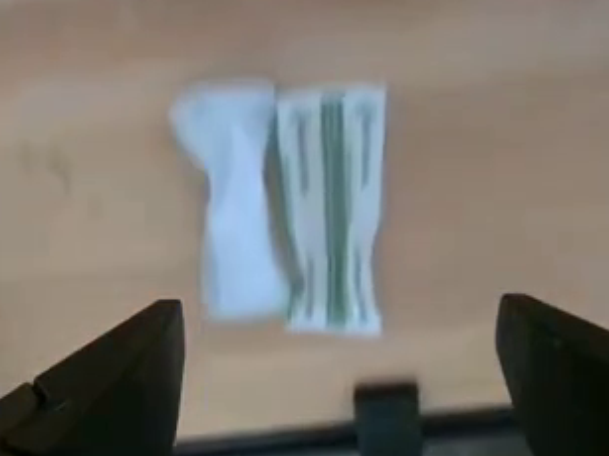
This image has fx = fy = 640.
If the green-striped bandage packet at [332, 119] and the plain white packet at [225, 112] traded places, would the plain white packet at [225, 112] then be on the left or right of the green-striped bandage packet at [332, 119] in the photo?
right
With the photo rotated by one half turn, is the plain white packet at [225, 112] to the left or right of the green-striped bandage packet at [332, 119]?
right
